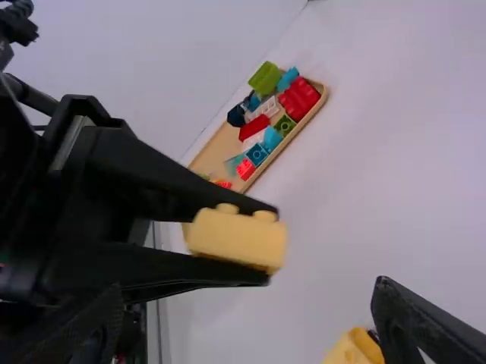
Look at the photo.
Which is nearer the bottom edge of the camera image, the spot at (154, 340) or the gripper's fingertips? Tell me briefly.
The spot at (154, 340) is closer to the bottom edge than the gripper's fingertips.
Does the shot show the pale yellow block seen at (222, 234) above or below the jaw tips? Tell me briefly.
In the shot, the pale yellow block seen at (222, 234) is above the jaw tips.
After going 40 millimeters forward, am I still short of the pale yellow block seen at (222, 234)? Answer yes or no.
No.
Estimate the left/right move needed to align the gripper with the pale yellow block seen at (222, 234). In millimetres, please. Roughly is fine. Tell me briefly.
Roughly 9 millimeters to the left for the pale yellow block seen at (222, 234).
